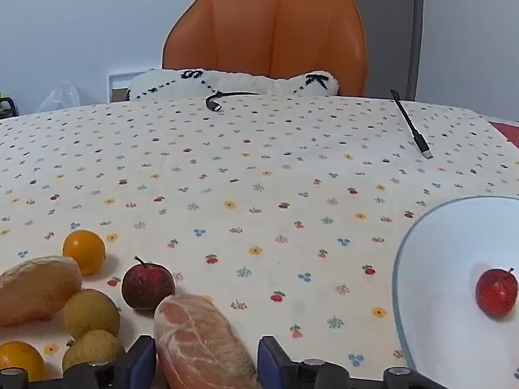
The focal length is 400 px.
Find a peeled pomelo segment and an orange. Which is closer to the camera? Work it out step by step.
Peeled pomelo segment: at (36, 287), depth ≈ 17.0 cm
Orange: at (83, 244), depth ≈ 21.3 cm
Depths: 17.0 < 21.3
Closer to the camera: peeled pomelo segment
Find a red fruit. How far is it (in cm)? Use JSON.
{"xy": [497, 287], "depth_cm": 15.7}
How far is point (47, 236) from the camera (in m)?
0.254
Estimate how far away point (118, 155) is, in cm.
35.0
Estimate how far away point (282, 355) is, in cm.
11.5
